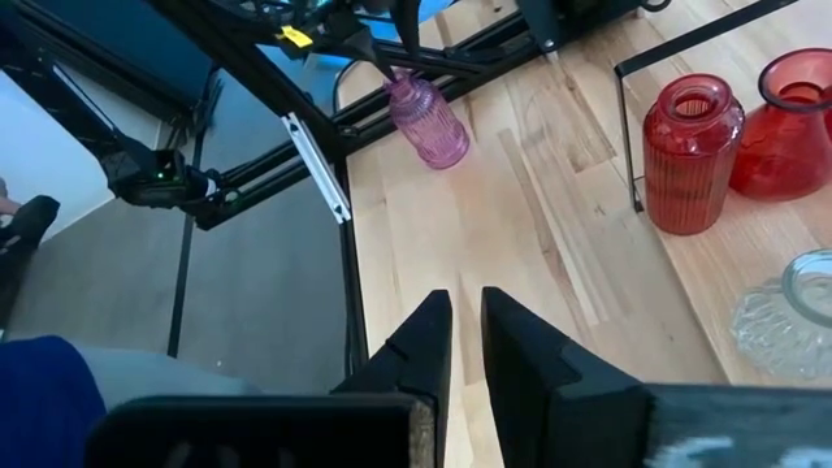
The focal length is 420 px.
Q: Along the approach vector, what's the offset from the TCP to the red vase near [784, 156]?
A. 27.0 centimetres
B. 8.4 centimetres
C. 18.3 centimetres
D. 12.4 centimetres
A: C. 18.3 centimetres
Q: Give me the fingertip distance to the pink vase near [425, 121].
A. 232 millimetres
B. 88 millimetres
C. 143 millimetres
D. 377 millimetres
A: D. 377 millimetres
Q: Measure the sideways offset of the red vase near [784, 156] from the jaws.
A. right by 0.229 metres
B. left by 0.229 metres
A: A. right by 0.229 metres
